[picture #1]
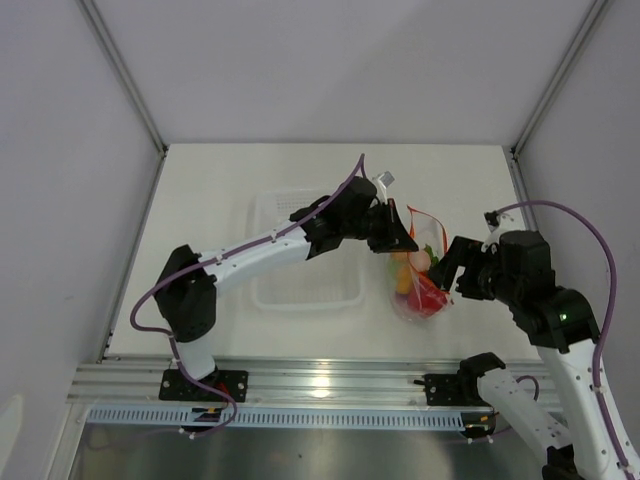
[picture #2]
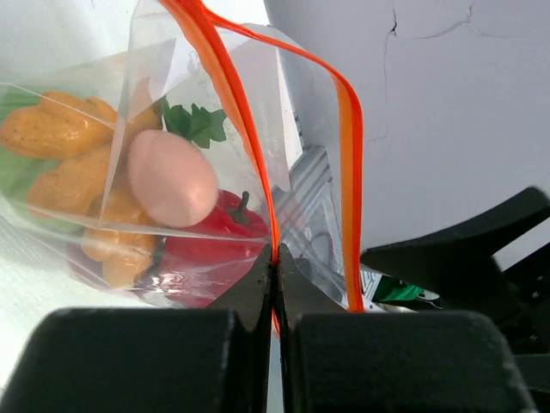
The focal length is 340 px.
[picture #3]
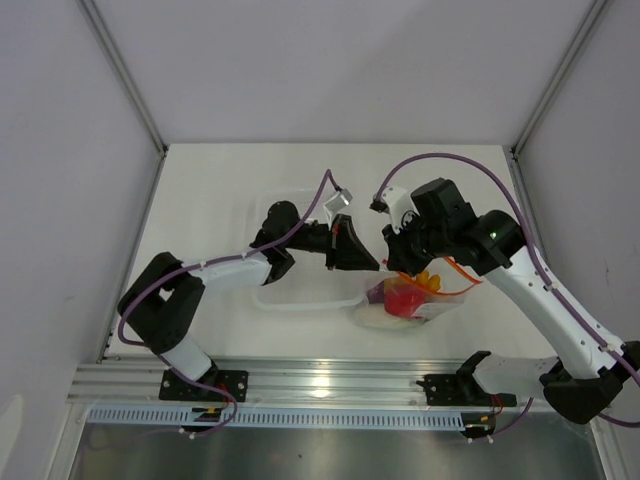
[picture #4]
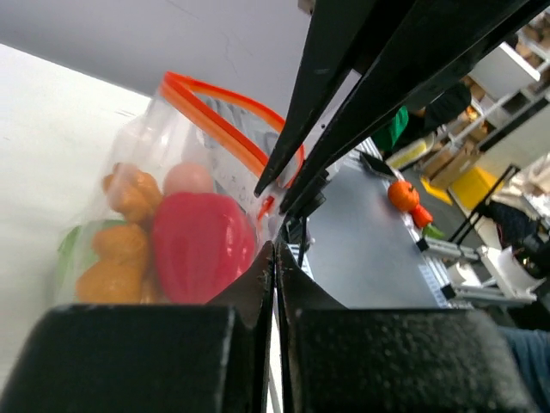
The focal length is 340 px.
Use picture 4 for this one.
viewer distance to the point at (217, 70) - 63.3 cm
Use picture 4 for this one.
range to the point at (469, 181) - 362.1 cm
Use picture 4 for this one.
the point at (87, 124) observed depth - 45.8 cm
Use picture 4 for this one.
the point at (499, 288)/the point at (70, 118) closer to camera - the point at (70, 118)
